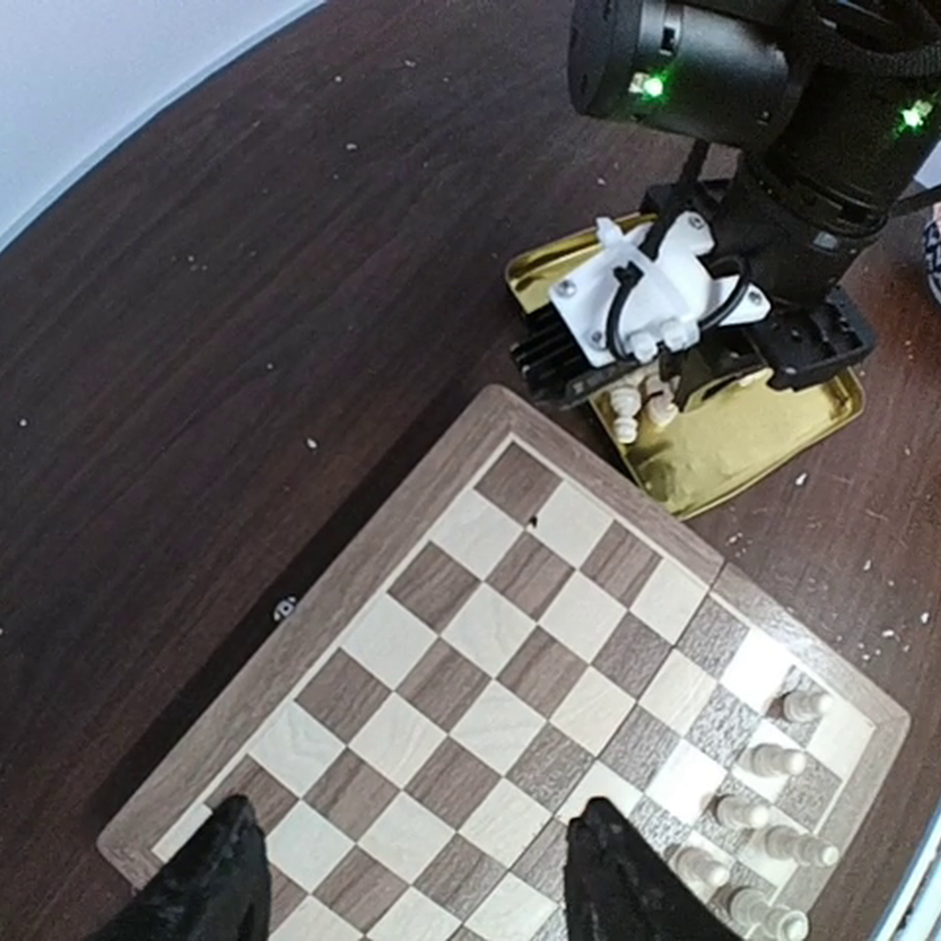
The distance from the gripper fingertips to the board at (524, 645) is what, in m? Roughly 0.190 meters
What about the gold tray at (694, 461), within 0.19 meters of the jaw tips? Reply YES or NO. NO
